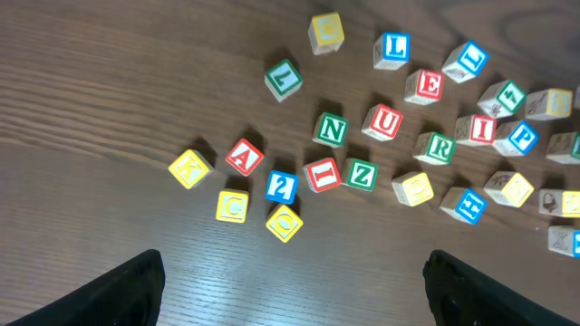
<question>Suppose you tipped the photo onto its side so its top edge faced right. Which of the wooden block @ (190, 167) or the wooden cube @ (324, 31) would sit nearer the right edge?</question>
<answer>the wooden cube</answer>
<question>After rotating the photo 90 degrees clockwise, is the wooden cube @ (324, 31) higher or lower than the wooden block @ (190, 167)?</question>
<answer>lower</answer>
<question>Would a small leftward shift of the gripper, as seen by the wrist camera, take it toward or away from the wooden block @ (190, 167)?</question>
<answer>toward</answer>
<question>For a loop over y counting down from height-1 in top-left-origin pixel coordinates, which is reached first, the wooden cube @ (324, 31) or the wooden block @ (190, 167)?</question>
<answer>the wooden block</answer>
